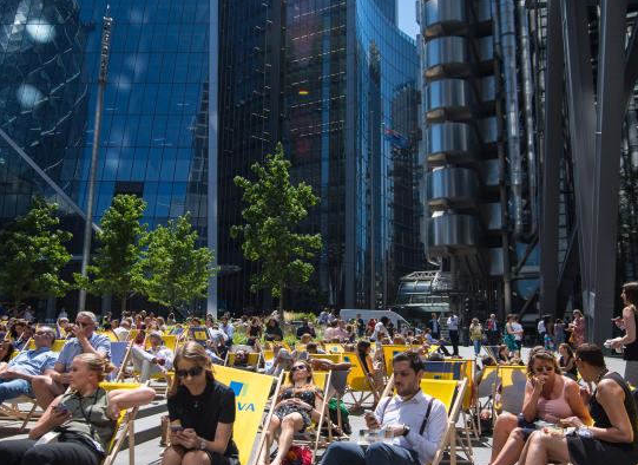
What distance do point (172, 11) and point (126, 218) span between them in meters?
28.4

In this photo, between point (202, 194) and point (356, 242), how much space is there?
662 inches

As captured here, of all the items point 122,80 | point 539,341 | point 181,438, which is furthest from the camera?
point 122,80

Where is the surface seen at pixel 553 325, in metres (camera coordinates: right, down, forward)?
(8.05, 3.15, 21.39)

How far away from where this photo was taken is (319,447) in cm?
715

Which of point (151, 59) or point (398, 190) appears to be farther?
point (398, 190)

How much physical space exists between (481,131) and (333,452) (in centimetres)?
4217

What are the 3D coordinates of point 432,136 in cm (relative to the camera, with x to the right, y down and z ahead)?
(778, -666, 4196)

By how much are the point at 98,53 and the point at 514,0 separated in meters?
36.7

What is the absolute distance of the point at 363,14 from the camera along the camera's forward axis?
65642 mm

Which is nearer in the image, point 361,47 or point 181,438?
point 181,438

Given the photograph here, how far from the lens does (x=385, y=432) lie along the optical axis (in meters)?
4.45

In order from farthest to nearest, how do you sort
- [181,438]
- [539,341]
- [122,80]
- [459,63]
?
[122,80] > [459,63] > [539,341] > [181,438]

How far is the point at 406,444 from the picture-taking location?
4.44 m

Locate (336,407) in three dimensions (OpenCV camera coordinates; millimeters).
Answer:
(217, 2195, 7807)

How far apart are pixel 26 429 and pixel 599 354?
6531 millimetres

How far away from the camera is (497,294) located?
42.7 metres

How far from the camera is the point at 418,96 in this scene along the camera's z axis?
73.7 metres

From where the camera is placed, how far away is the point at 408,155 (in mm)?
73759

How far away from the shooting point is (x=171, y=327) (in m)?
21.4

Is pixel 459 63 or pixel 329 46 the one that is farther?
pixel 329 46

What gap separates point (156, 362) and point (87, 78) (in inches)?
1937

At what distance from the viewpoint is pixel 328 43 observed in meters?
63.1
